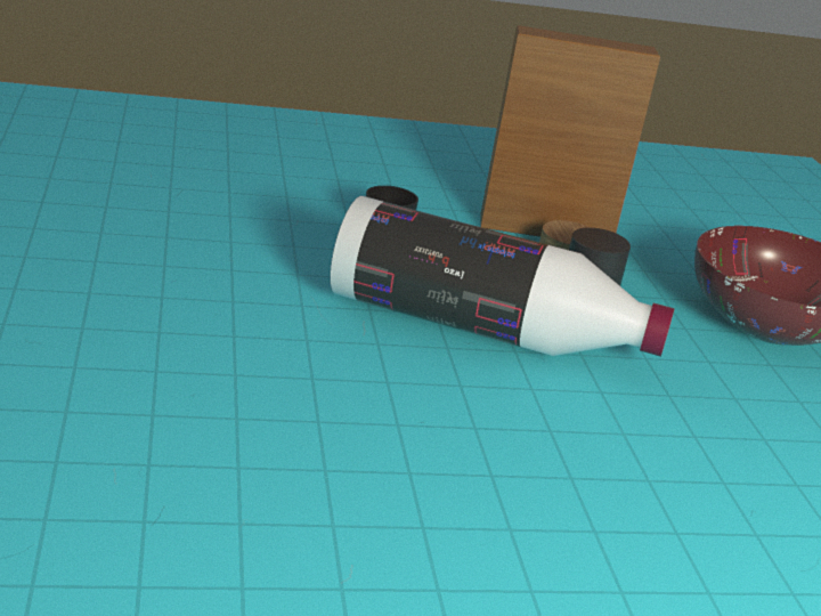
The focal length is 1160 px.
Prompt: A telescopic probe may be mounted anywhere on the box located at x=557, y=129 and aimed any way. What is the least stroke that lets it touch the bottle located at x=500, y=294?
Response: 12.3 centimetres

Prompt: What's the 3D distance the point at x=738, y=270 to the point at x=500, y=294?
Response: 23.0 centimetres

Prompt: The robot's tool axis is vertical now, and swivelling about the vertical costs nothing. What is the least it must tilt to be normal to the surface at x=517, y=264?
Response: 35 degrees

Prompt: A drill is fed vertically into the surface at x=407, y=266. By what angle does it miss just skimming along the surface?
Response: 21 degrees

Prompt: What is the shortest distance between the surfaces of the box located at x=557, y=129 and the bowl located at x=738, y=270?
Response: 7.5 centimetres

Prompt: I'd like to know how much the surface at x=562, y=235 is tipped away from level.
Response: 1 degree

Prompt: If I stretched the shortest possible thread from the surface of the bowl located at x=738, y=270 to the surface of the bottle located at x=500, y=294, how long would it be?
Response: 5.9 centimetres

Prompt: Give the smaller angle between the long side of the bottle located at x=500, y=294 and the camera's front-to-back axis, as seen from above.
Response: 77 degrees

